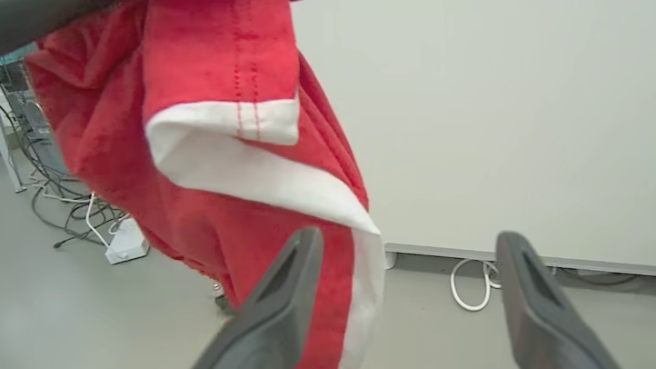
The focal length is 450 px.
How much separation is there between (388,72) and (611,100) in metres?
0.34

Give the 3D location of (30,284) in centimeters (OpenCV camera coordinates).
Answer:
(-76.5, 26.2, 127.0)

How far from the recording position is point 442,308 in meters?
0.80

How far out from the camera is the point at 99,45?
0.529ft

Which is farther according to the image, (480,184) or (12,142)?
(12,142)

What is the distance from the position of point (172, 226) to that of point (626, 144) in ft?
2.13

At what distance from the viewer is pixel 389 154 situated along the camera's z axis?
802 millimetres

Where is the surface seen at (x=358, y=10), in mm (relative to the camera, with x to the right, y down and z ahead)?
(48, -270, 714)

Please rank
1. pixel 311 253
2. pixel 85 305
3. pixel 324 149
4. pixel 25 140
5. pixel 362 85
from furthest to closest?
pixel 25 140 → pixel 85 305 → pixel 362 85 → pixel 324 149 → pixel 311 253

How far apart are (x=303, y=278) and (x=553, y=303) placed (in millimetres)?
50

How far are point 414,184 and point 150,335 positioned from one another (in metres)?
0.61

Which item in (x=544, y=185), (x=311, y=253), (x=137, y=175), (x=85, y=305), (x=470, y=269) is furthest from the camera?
(x=85, y=305)

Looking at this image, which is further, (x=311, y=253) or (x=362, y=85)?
(x=362, y=85)

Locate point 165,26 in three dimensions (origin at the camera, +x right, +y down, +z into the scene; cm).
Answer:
(-4.5, -4.5, 14.0)

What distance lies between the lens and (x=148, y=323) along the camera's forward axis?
0.99 m

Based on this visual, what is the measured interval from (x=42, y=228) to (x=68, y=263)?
347mm

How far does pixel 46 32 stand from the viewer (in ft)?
0.52

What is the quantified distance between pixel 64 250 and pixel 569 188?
136.1cm

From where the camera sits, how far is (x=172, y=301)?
1037 millimetres

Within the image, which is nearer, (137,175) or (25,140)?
(137,175)

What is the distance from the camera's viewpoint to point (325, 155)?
0.518 ft

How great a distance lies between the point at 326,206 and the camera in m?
0.16

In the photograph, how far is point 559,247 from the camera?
2.357ft
